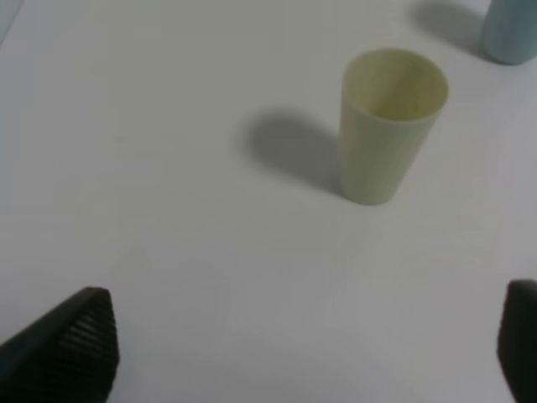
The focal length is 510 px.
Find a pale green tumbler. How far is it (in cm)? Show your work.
Location: (394, 87)
Opposite edges: (388, 200), (397, 50)
Size in the image = √((397 - 388)² + (200 - 50)²) = 150 px
Actual size ≈ 10.7 cm
Depth = focal length · actual size / size in the image = 510 · 10.7 / 150 = 36.4 cm
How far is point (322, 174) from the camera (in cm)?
39.2
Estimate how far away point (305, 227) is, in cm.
36.0
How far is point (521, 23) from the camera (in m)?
0.443
